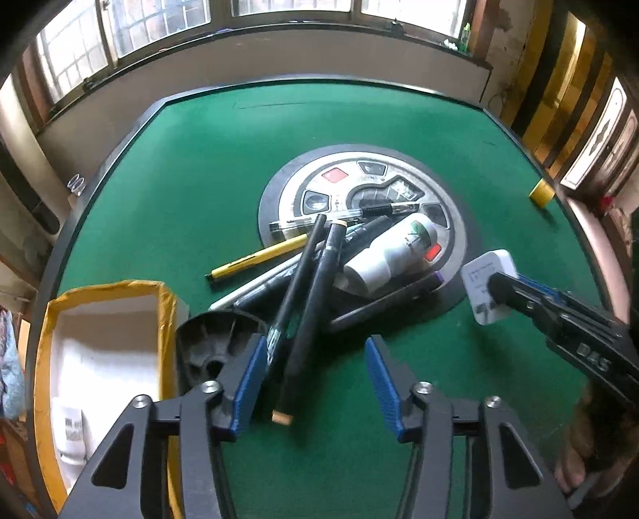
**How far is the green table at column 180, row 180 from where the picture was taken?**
About 252 mm.

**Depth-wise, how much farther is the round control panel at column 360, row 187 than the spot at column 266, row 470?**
114 mm more distance.

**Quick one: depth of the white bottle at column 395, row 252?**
It's roughly 166 mm from the lens.

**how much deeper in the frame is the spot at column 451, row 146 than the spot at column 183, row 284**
Depth difference is 111 mm.

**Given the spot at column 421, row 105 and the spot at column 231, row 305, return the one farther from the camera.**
The spot at column 421, row 105 lies farther out.

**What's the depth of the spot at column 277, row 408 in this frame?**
Close to 125 mm.

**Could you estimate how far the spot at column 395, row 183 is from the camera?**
It's about 245 mm away.

